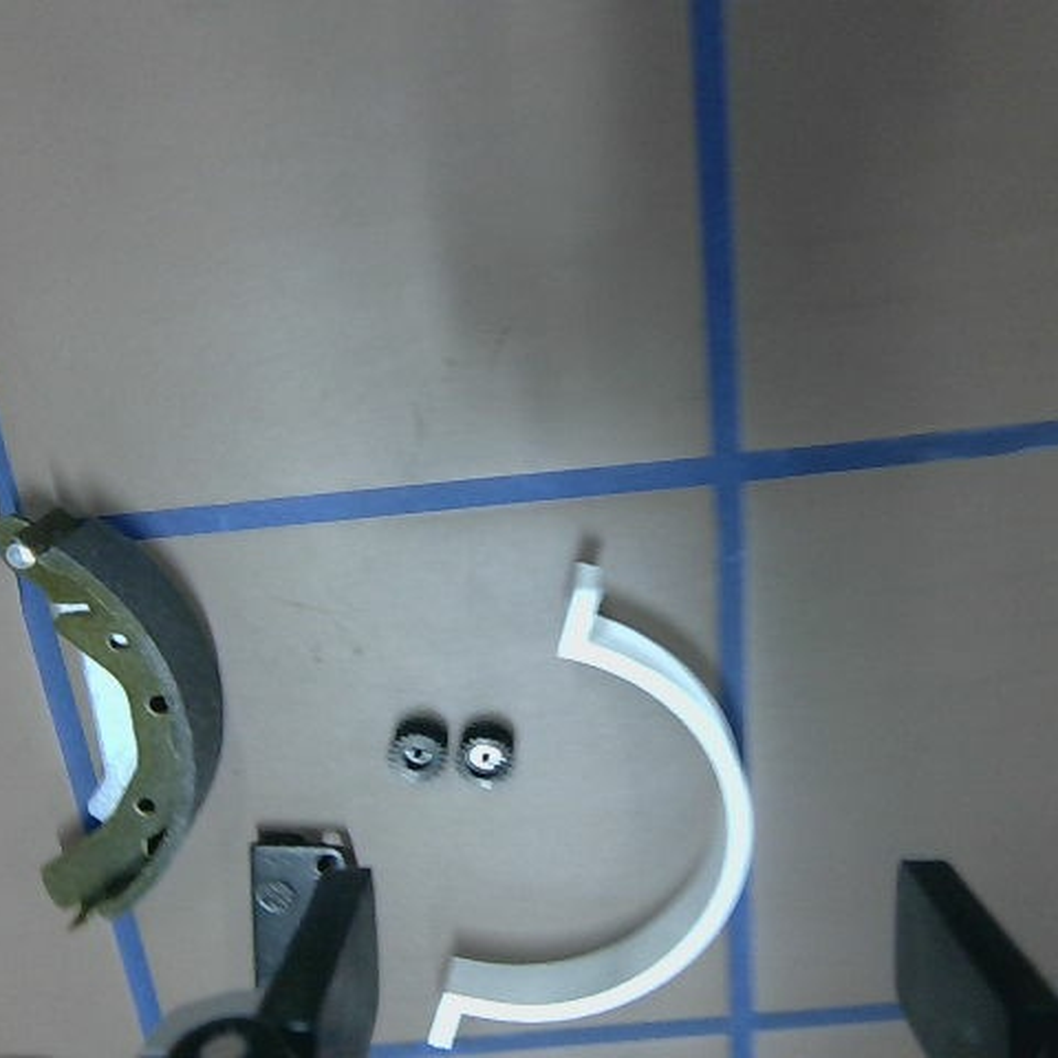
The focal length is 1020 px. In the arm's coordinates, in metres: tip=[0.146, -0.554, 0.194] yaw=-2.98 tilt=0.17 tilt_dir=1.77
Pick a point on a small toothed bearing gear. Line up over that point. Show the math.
Small toothed bearing gear: pixel (417, 754)
Where the gripper would land: (586, 541)
Error right in the picture ≈ -0.063 m
Error up in the picture ≈ -0.079 m
Picture right, in the arm's axes = (cos(yaw), sin(yaw)) = (cos(-2.98), sin(-2.98)) = (-0.987, -0.161)
Picture up, in the arm's axes = (-sin(yaw), cos(yaw)) = (0.161, -0.987)
Move = error right * picture right + error up * picture up = -0.063 * (-0.987, -0.161) + (-0.079) * (0.161, -0.987) = (0.049, 0.088) m
New position = tip + move = (0.146, -0.554) + (0.049, 0.088) = (0.195, -0.466) m
Length of the move = sqrt(0.049^2 + 0.088^2) = 0.101 m
Lined up already (within 0.02 m)? 0.101 >= 0.02, so no
